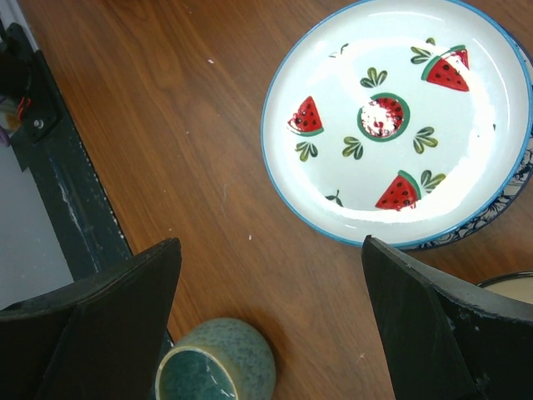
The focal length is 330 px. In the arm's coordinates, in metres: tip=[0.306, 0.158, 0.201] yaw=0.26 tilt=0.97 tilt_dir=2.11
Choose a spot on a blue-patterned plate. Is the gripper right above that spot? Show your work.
Blue-patterned plate: pixel (500, 206)
Going straight down, the gripper lands at: (330, 232)
Offset right in the picture ≈ 0.129 m
Offset up in the picture ≈ 0.022 m
Picture right, in the arm's axes = (cos(yaw), sin(yaw)) = (cos(0.26), sin(0.26)) = (0.966, 0.257)
Picture up, in the arm's axes = (-sin(yaw), cos(yaw)) = (-0.257, 0.966)
Move = offset right × picture right + offset up × picture up = 0.129 × (0.966, 0.257) + 0.022 × (-0.257, 0.966) = (0.119, 0.054) m
Goal = tip + move = (0.306, 0.158) + (0.119, 0.054) = (0.425, 0.212) m
Distance to move = √(0.119² + 0.054²) = 0.131 m
Lined up (within 0.02 m)? 0.131 ≥ 0.02, so no
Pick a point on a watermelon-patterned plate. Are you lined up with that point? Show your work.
Watermelon-patterned plate: pixel (396, 121)
Going straight down, the gripper lands at: (330, 232)
Offset right in the picture ≈ 0.052 m
Offset up in the picture ≈ 0.092 m
Picture right, in the arm's axes = (cos(yaw), sin(yaw)) = (cos(0.26), sin(0.26)) = (0.966, 0.257)
Picture up, in the arm's axes = (-sin(yaw), cos(yaw)) = (-0.257, 0.966)
Move = offset right × picture right + offset up × picture up = 0.052 × (0.966, 0.257) + 0.092 × (-0.257, 0.966) = (0.027, 0.102) m
Goal = tip + move = (0.306, 0.158) + (0.027, 0.102) = (0.333, 0.260) m
Distance to move = √(0.027² + 0.102²) = 0.106 m
Lined up (within 0.02 m)? 0.106 ≥ 0.02, so no
